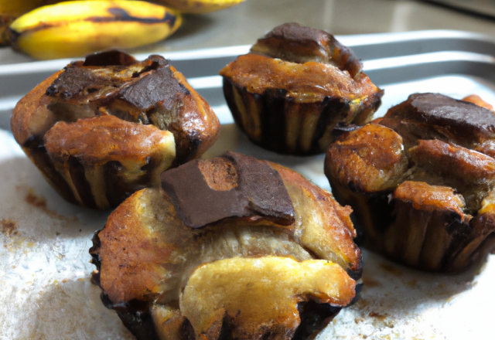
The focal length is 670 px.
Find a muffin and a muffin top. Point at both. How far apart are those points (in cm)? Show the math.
Muffin: at (111, 127), depth ≈ 24.5 cm
Muffin top: at (300, 66), depth ≈ 27.5 cm
Difference in the image plane ≈ 7.6 cm
Depth difference = 27.5 - 24.5 = 3.0 cm
Straight-line distance = √(difference in the image plane² + depth difference²) = √(7.6² + 3.0²) = 8.2 cm
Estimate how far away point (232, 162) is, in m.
0.23
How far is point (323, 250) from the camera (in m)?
0.22
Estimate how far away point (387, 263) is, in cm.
25.9
